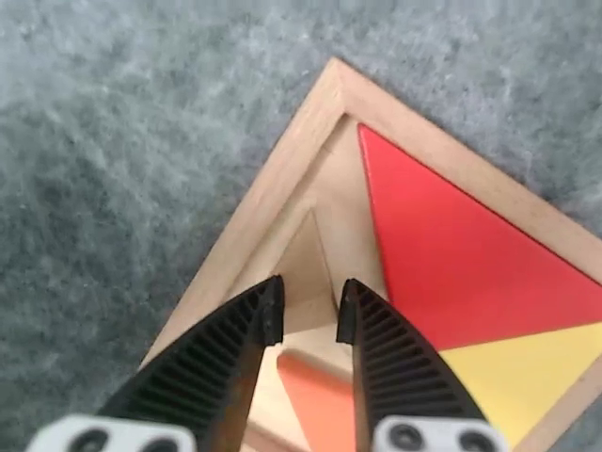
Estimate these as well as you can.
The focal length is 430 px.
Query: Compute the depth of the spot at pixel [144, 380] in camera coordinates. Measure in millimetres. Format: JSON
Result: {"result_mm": 84}
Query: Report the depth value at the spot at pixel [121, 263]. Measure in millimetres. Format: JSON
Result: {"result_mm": 127}
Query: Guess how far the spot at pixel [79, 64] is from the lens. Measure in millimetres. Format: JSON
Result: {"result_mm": 113}
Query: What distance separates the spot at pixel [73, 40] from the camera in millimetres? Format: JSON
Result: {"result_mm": 112}
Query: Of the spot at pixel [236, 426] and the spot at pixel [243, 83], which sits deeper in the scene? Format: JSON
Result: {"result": "spot at pixel [243, 83]"}
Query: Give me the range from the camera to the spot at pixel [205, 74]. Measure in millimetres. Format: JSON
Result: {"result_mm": 113}
